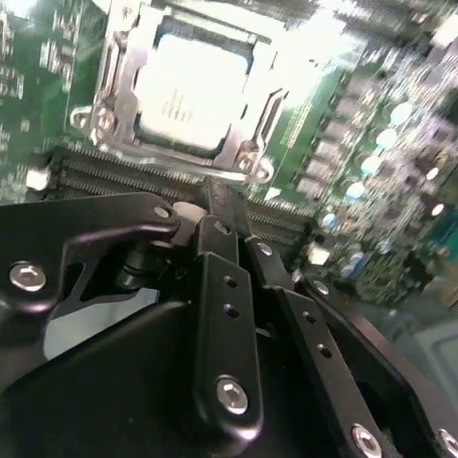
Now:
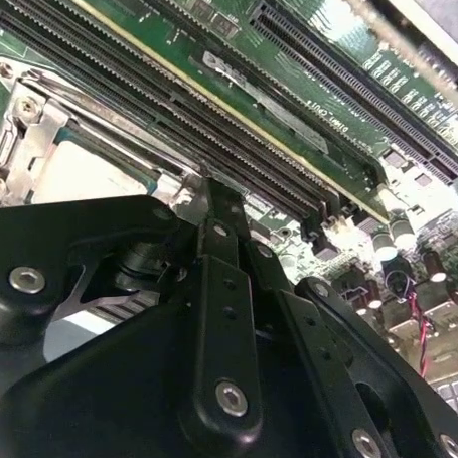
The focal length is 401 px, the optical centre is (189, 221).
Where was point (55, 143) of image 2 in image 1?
[155, 44]
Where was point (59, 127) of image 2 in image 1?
[157, 26]
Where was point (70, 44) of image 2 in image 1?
out of view
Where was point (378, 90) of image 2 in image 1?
out of view
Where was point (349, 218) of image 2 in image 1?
[449, 10]
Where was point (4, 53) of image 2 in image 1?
out of view
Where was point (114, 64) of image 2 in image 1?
out of view
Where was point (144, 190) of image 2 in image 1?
[244, 65]
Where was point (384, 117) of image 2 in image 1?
out of view
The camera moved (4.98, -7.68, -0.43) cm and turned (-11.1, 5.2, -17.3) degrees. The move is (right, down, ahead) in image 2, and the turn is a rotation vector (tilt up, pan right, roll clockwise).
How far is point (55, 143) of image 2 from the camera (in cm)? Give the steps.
Match in image 1: (155, 44)
Lens distortion: small
Without the rotation = (155, 44) rotated by (11.1, -5.2, 17.3) degrees = (186, -68)
Disparity in y = -68 - 143 = -211 px
Pixels from centre = -68 - 221 = -289 px
Depth = (focal length * move down - pixels from centre * move ahead) / disparity = (401 * (-7.68) - (-289) * (-0.43)) / (-211) = (-3079.68 - 124.27) / (-211) = -3203.95 / (-211) = 15.2 cm
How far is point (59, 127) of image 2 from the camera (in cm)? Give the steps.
Match in image 1: (157, 26)
Lens distortion: small
Without the rotation = (157, 26) rotated by (11.1, -5.2, 17.3) degrees = (194, -88)
Disparity in y = -88 - 127 = -215 px
Pixels from centre = -88 - 221 = -309 px
Depth = (focal length * move down - pixels from centre * move ahead) / disparity = (401 * (-7.68) - (-309) * (-0.43)) / (-215) = (-3079.68 - 132.87) / (-215) = -3212.55 / (-215) = 14.9 cm
